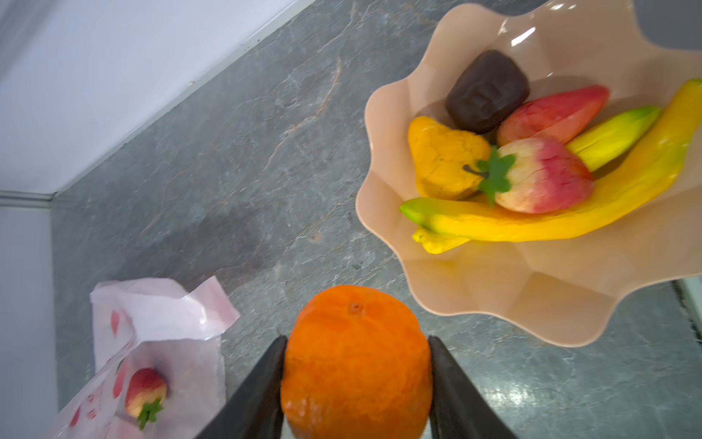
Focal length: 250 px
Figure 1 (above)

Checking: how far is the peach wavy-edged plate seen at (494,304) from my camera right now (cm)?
20.2
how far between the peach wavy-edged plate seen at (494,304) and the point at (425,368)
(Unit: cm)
15.5
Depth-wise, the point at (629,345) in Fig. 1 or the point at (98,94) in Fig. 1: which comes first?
point at (629,345) in Fig. 1
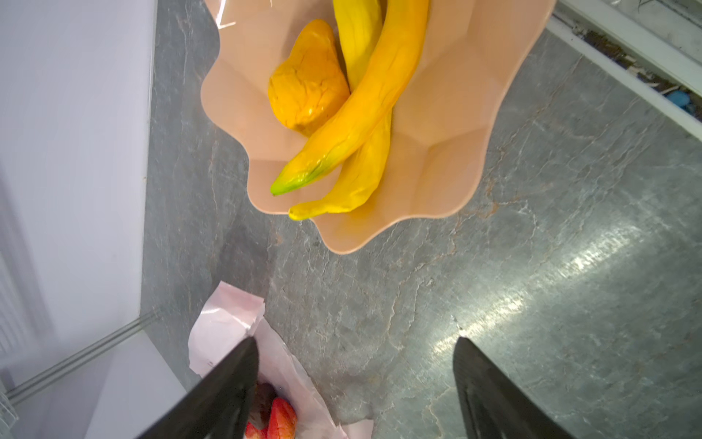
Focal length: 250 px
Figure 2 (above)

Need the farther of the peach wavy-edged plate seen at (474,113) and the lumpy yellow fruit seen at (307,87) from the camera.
lumpy yellow fruit
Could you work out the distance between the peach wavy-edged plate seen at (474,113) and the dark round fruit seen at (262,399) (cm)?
53.3
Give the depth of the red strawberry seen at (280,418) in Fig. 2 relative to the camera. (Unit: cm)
42.5
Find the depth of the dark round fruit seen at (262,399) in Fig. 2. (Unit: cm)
44.5
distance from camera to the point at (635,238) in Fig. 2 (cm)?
16.1
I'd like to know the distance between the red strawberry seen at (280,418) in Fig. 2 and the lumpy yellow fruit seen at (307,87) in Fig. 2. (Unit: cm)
49.5
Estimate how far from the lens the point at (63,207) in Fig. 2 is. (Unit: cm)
44.5
